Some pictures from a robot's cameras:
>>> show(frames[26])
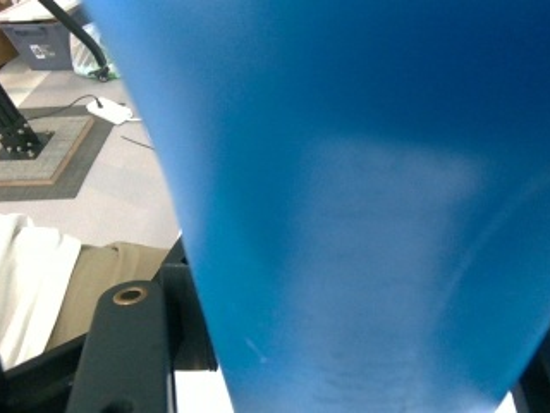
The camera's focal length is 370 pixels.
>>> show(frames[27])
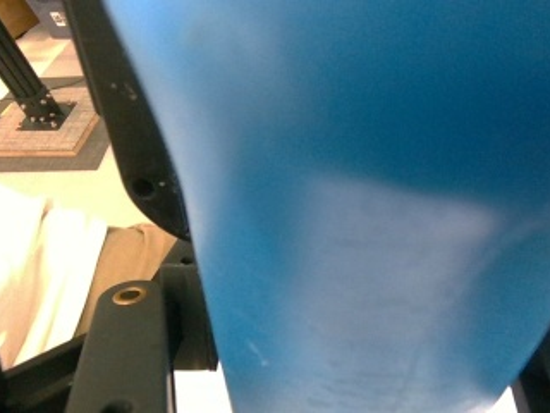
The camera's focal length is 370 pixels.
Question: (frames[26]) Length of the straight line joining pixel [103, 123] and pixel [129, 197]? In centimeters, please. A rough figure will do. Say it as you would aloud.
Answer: fifty-one centimetres

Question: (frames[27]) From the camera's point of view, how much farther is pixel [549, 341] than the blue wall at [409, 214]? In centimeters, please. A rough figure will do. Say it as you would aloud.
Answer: two centimetres

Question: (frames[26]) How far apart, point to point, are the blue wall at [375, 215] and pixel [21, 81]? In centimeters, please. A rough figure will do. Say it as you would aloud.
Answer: two hundred thirty-four centimetres

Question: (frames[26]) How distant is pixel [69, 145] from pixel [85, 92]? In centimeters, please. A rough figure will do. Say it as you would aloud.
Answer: forty-four centimetres

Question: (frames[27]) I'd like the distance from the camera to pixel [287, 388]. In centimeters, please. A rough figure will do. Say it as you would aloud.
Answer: seven centimetres

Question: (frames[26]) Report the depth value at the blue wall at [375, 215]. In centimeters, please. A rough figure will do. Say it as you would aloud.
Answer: four centimetres

